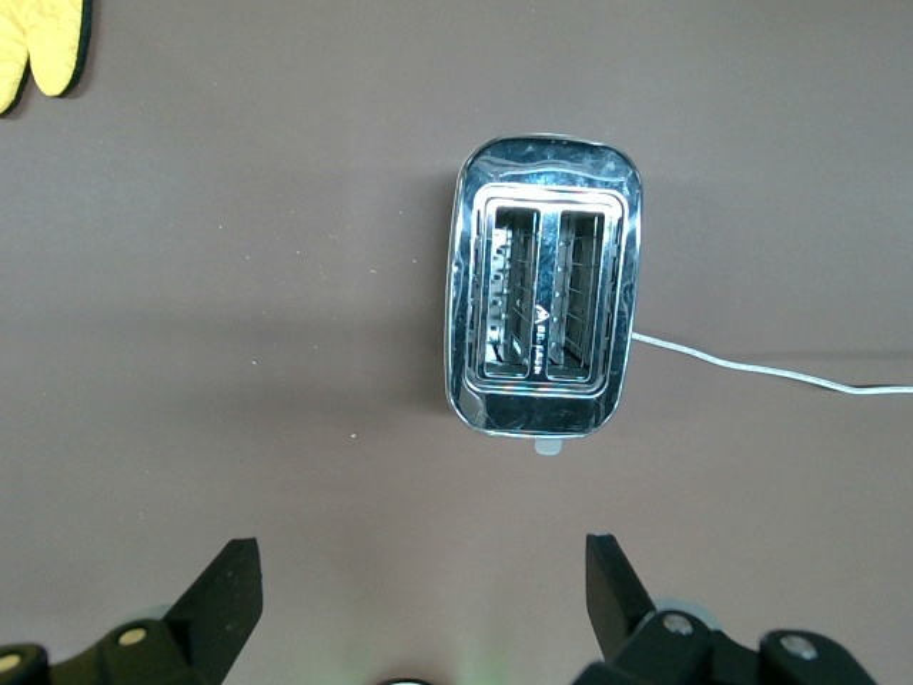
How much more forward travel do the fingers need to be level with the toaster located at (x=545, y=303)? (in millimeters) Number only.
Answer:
292
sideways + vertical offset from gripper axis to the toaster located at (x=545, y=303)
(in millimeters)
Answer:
right by 83, then up by 60
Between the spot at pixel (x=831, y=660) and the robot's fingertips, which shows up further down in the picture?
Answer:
the spot at pixel (x=831, y=660)
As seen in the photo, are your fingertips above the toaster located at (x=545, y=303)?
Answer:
no
